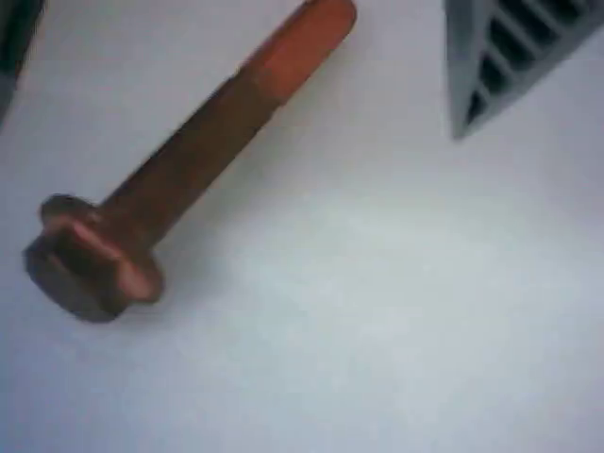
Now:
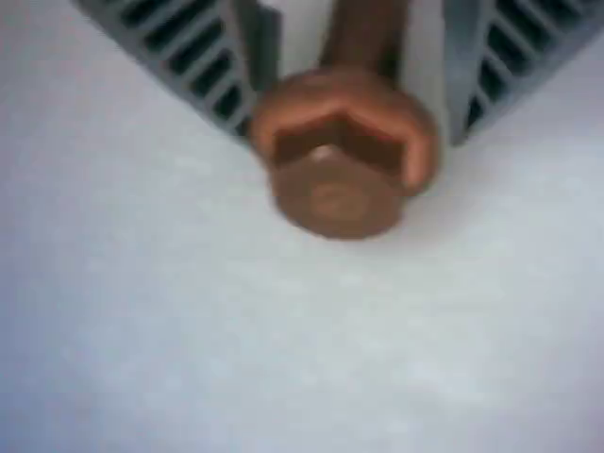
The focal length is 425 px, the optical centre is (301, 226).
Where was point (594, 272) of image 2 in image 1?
[597, 226]
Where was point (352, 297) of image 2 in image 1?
[376, 220]
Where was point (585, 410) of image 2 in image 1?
[577, 366]
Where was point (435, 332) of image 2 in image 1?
[446, 265]
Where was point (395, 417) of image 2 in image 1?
[399, 343]
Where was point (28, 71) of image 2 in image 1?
out of view
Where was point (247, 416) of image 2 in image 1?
[270, 320]
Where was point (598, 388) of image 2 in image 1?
[592, 345]
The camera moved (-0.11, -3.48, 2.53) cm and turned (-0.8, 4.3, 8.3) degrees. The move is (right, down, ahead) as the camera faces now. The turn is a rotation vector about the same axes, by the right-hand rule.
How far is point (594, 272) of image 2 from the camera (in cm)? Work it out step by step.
Match in image 1: (597, 226)
Lens distortion: small
Corrected for the turn = (597, 226) rotated by (0.8, -4.3, -8.3) degrees = (549, 182)
Parallax in y = 182 - 272 = -90 px
Pixels from centre = 182 - 226 = -44 px
Depth = (focal length × move down - pixels from centre × move ahead) / parallax = (425 × (-3.48) - (-44) × 2.53) / (-90) = (-1479 - (-111.32)) / (-90) = -1367.68 / (-90) = 15.2 cm
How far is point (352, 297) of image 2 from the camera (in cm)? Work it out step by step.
Match in image 1: (376, 220)
Lens distortion: small
Corrected for the turn = (376, 220) rotated by (0.8, -4.3, -8.3) degrees = (342, 206)
Parallax in y = 206 - 297 = -91 px
Pixels from centre = 206 - 226 = -20 px
Depth = (focal length × move down - pixels from centre × move ahead) / parallax = (425 × (-3.48) - (-20) × 2.53) / (-91) = (-1479 - (-50.6)) / (-91) = -1428.4 / (-91) = 15.7 cm
